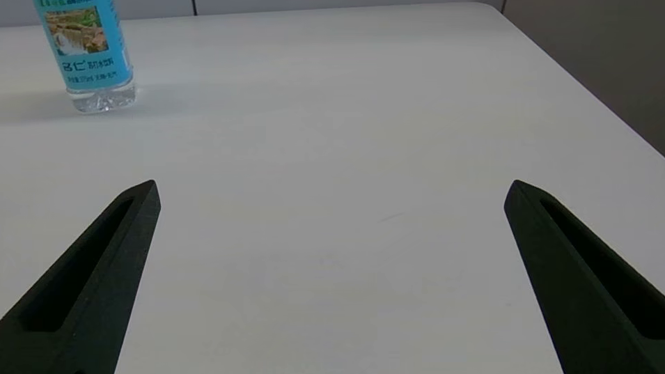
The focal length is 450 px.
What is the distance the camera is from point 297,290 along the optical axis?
8.98 inches

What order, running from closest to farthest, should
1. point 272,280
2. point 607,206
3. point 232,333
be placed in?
1. point 232,333
2. point 272,280
3. point 607,206

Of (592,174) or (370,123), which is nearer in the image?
(592,174)

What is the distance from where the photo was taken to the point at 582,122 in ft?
1.17

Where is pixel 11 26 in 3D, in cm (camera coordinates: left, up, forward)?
(41.3, 20.6, 54.8)

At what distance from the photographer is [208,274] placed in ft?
0.78

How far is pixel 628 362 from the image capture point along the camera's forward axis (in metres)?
0.08

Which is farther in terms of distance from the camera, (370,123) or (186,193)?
(370,123)

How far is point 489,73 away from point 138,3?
16.44 inches

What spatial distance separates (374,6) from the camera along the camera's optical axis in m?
0.57

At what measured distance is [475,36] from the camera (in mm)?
491

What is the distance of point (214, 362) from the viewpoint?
19.6cm

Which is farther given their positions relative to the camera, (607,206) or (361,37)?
(361,37)

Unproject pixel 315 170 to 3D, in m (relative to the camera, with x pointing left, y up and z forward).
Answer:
(0.013, 0.011, 0.308)

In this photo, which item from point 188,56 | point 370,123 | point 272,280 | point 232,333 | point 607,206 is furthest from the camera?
point 188,56

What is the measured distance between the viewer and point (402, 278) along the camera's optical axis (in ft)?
0.77

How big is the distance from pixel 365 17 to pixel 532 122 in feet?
0.86

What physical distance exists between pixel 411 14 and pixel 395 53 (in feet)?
0.38

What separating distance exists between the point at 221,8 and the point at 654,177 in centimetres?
47.8

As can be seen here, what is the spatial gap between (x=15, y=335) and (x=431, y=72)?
1.331 ft

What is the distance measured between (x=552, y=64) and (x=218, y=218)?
0.35m

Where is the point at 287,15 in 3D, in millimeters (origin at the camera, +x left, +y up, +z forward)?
(57, 207, 554)

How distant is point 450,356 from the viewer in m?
0.20
